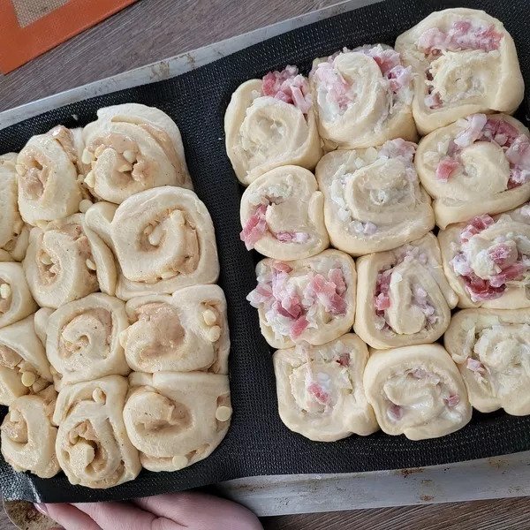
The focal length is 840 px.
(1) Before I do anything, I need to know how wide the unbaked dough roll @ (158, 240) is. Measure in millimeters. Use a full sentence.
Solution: A gripper closing on the unbaked dough roll @ (158, 240) needs an opening of about 81mm.
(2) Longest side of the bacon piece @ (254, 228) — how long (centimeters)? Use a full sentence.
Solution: Tip to tip, the bacon piece @ (254, 228) measures about 3.2cm.
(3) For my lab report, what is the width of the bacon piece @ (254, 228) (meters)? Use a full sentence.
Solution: From the image, the width of the bacon piece @ (254, 228) is estimated at 0.014m.
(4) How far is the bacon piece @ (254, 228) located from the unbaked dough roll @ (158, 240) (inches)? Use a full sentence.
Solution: The Euclidean distance from the bacon piece @ (254, 228) to the unbaked dough roll @ (158, 240) measures 3.0in.
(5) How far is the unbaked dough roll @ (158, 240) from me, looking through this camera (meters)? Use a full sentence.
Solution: The unbaked dough roll @ (158, 240) sits 0.593m from the camera.
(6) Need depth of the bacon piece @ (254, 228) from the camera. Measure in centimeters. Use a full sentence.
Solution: The range from the camera to the bacon piece @ (254, 228) is 56.1cm.
